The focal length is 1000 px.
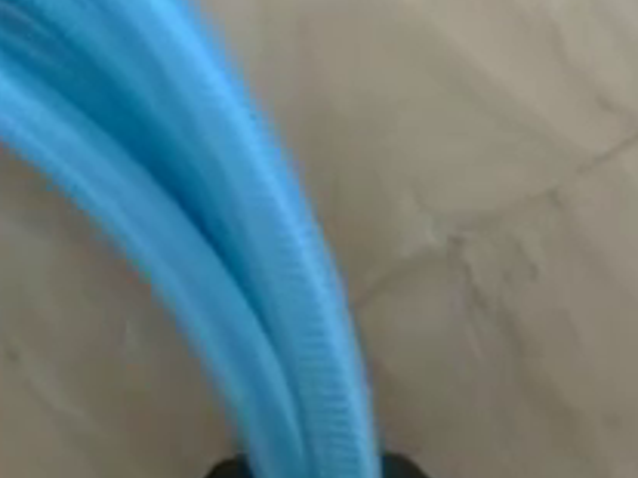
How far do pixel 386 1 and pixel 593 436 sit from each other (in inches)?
1.97

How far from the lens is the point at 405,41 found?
0.341 ft

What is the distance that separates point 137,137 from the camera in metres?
0.087

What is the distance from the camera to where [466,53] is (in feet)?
0.343

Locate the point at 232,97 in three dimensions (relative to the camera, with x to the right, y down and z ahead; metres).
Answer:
(-0.007, -0.012, 0.083)

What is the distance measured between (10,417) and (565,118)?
6.6 centimetres

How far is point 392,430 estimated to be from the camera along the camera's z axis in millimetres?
106

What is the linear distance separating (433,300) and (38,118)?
45 mm

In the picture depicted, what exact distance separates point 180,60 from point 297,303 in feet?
0.072

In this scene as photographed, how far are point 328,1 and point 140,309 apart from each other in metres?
0.037

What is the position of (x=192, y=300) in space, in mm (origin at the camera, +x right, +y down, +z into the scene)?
(-11, 5, 86)

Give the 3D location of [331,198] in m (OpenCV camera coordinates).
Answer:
(0.001, -0.004, 0.104)

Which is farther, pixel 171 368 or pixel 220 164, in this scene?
pixel 171 368

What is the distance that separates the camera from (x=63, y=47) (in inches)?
3.44

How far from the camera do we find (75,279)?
102 millimetres

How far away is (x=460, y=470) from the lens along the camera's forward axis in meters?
0.107

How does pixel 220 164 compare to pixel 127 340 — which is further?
pixel 127 340

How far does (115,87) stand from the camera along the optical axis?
0.283 ft

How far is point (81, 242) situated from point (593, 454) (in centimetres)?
5.8

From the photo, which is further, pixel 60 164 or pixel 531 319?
pixel 531 319

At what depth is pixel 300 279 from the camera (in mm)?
82
